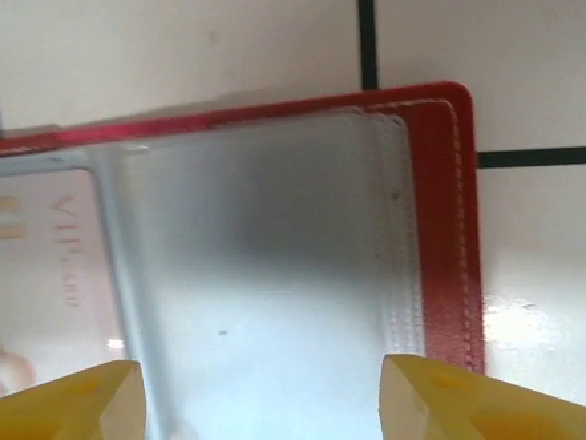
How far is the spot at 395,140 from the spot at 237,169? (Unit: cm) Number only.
3.6

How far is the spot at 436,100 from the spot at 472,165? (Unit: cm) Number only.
1.6

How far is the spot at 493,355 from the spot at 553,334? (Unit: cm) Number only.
1.4

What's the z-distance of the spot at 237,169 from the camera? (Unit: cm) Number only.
12.1

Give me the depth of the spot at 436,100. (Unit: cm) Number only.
11.6

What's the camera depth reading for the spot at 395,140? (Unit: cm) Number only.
11.7

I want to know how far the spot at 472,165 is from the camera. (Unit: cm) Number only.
11.8

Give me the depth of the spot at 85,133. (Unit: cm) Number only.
12.9

